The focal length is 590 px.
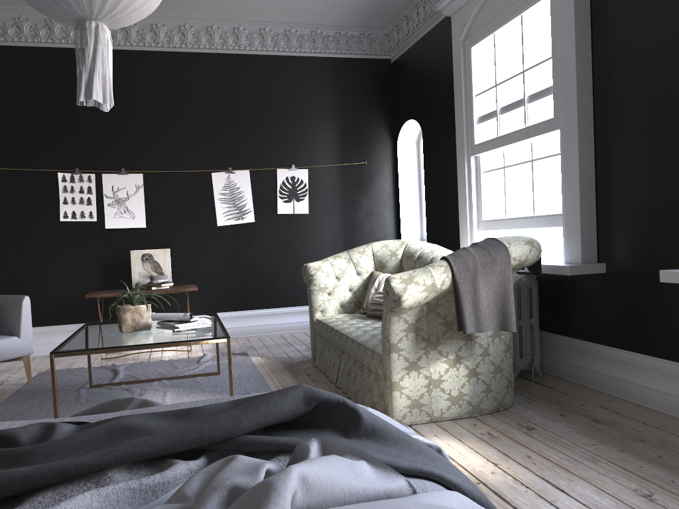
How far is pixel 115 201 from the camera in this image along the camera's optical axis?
6959mm

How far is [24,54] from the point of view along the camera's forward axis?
21.8ft

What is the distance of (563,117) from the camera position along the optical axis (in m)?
4.23

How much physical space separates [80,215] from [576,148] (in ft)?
17.8

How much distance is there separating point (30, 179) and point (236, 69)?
2.74 metres

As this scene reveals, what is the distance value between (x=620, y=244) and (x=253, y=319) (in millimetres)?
4642

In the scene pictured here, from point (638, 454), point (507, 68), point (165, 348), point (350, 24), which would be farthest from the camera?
point (350, 24)

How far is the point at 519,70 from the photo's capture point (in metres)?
4.83

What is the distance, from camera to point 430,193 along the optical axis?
6.85 meters

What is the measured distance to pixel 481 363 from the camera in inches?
147

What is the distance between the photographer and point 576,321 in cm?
445

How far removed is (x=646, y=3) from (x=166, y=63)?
532 cm

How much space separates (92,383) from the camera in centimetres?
500

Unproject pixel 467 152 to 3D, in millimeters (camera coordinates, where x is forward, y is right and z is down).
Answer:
(5704, 1245, -1102)

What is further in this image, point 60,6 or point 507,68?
point 507,68

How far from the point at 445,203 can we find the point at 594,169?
7.92 feet

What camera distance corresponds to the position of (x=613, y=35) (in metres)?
3.91

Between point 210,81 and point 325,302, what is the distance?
334 centimetres

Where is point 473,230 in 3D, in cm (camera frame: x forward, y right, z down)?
(568, 130, -34)

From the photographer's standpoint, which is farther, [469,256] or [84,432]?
[469,256]

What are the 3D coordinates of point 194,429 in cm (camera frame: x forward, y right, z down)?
(129, -32, 36)

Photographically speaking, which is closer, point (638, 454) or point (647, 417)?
point (638, 454)

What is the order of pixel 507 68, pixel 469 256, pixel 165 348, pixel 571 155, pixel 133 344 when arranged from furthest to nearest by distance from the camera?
pixel 165 348, pixel 507 68, pixel 571 155, pixel 133 344, pixel 469 256
